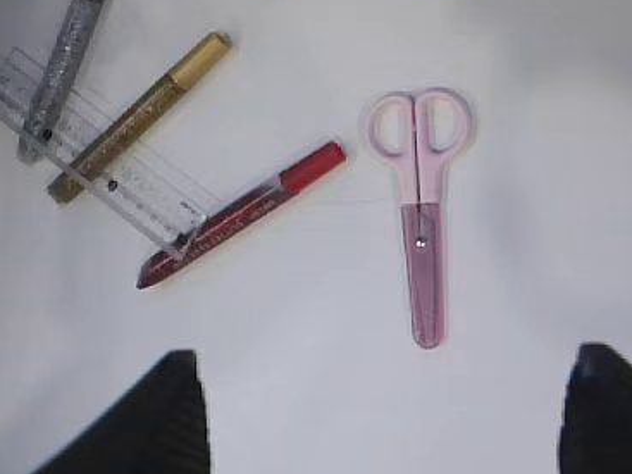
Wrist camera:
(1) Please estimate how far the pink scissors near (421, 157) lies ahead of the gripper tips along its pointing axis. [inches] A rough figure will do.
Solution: 11 inches
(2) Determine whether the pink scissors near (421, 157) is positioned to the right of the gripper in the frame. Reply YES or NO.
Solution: YES
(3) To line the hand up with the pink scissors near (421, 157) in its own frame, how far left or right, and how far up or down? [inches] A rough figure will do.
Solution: right 1 inch, down 3 inches
